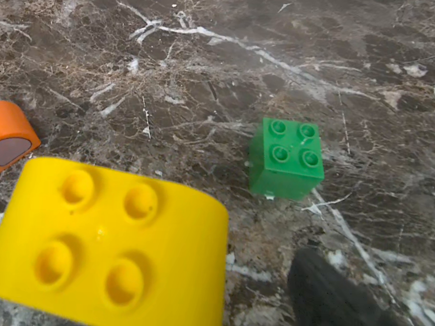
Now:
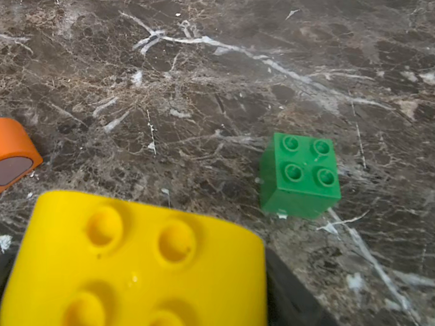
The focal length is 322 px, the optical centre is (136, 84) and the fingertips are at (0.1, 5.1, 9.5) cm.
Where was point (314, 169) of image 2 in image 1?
[300, 152]
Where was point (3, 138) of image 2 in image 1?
[1, 119]
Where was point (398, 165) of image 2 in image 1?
[380, 151]
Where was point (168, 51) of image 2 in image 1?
[164, 40]
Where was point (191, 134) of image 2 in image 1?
[184, 119]
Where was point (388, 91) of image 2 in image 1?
[374, 82]
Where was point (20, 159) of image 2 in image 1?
[18, 141]
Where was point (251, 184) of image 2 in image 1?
[240, 167]
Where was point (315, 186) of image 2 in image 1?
[300, 167]
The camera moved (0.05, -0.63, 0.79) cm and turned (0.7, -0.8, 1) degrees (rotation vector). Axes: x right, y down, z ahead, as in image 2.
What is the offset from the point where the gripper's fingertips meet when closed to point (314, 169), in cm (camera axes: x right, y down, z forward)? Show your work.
Match in image 1: (300, 152)
Lens distortion: small
With the camera's turn undone = (300, 152) rotated by (-0.7, 0.8, -1) degrees = (307, 154)
Parallax in y = 154 - 169 = -15 px
Pixels from centre = 154 - 84 = 70 px
Depth = (focal length × move down - pixels from centre × move ahead) / parallax = (322 × (-0.63) - 70 × 0.79) / (-15) = (-202.86 - 55.3) / (-15) = -258.16 / (-15) = 17.2 cm
Right of the camera ≈ 9.5 cm
Down from the camera ≈ 4.3 cm
Offset = (right, down, depth) - fingertips = (9.5, 4.3, 17.2) - (0.1, 5.1, 9.5) = (9.4, -0.8, 7.7) cm
Between the fingers? no
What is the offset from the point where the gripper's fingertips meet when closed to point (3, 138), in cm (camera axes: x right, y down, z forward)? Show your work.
Match in image 1: (1, 119)
Lens distortion: small, but non-square pixels can throw off triangulation
Depth ≈ 20.7 cm
Right of the camera ≈ -8.6 cm
Down from the camera ≈ 3.2 cm
Offset = (right, down, depth) - fingertips = (-8.6, 3.2, 20.7) - (0.1, 5.1, 9.5) = (-8.7, -1.9, 11.2) cm
Between the fingers? no
